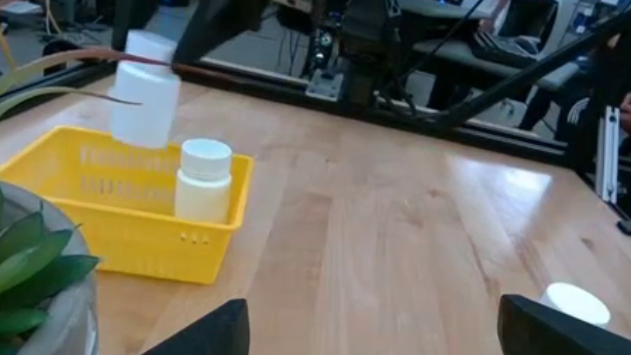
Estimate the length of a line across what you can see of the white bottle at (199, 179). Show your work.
Actual span: about 3.7 cm
Opposite edges: (178, 177), (230, 182)
Apparent span = sqrt((230 - 178)^2 + (182 - 177)^2) = 52 px
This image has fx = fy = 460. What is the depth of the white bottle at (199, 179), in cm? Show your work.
Distance = focal length * actual span / apparent span = 460 * 3.7 / 52 = 32.7 cm
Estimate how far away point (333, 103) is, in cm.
70.0
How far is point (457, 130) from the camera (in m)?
0.706
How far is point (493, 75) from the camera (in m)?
1.077
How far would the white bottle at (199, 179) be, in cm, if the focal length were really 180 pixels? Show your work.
Distance = focal length * actual span / apparent span = 180 * 3.7 / 52 = 12.8 cm
